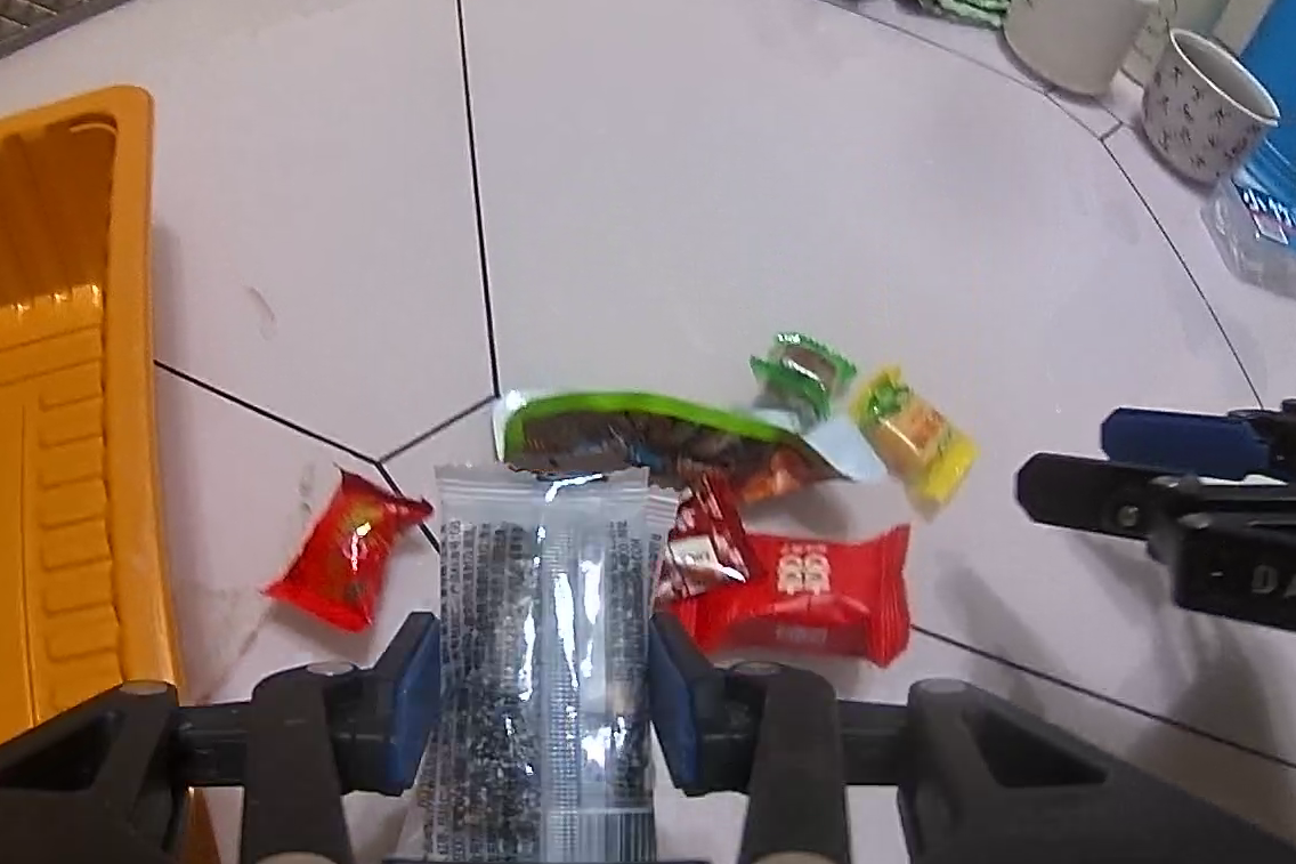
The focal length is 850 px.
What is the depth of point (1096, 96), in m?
0.433
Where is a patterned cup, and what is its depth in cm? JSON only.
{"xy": [1208, 103], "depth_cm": 35.0}
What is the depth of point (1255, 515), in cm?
13.5
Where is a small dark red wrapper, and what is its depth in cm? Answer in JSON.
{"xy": [706, 542], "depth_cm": 22.2}
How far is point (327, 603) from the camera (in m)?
0.216
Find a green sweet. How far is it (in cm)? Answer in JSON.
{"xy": [803, 371], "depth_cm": 25.6}
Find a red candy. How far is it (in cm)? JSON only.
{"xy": [347, 548], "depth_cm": 21.7}
